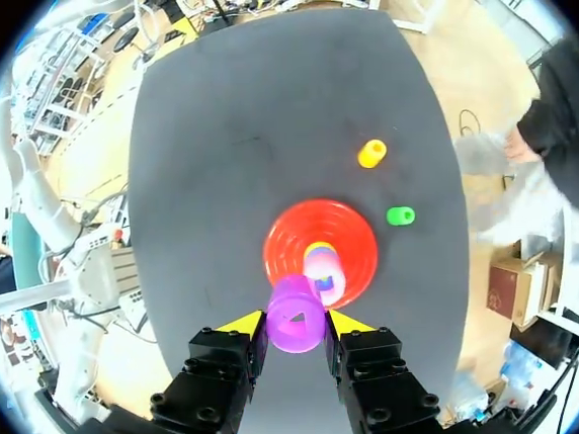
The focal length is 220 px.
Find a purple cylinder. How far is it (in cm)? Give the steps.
Pixel: (302, 318)
Edges: (266, 313), (324, 313)
Span in pixels = 324 - 266 = 58 px
Actual span ≈ 3.2 cm
Distance from the camera = focal length · actual span / span in pixels = 220 · 3.2 / 58 = 12.1 cm
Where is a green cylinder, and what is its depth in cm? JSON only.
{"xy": [399, 217], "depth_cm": 28.1}
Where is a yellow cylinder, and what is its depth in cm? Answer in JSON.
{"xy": [371, 154], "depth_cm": 27.3}
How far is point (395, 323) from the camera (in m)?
0.327
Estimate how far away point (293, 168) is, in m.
0.327
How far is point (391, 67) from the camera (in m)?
0.292
